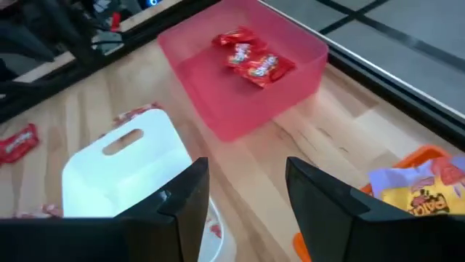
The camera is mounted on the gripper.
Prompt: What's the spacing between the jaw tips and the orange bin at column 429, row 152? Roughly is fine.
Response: 19cm.

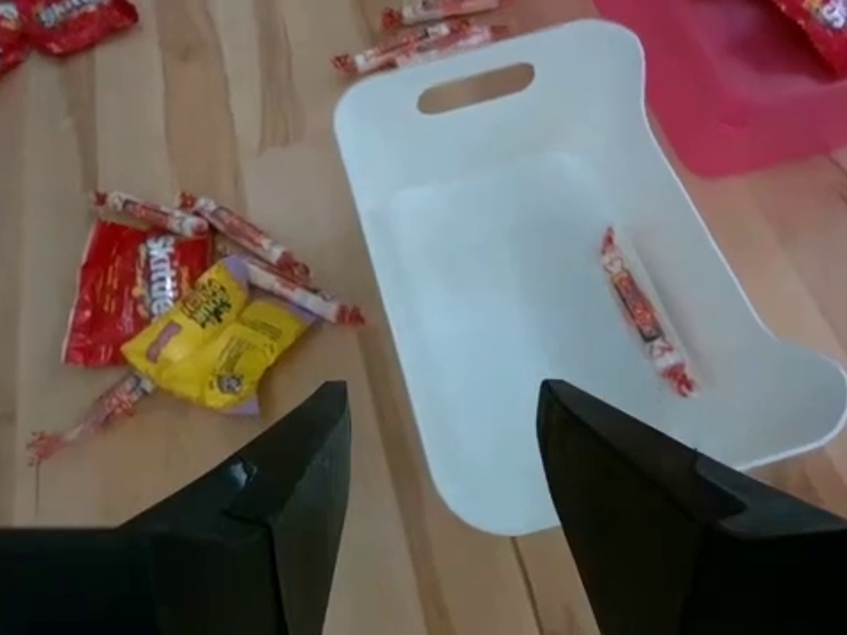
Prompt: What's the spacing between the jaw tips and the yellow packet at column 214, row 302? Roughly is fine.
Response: 20cm.

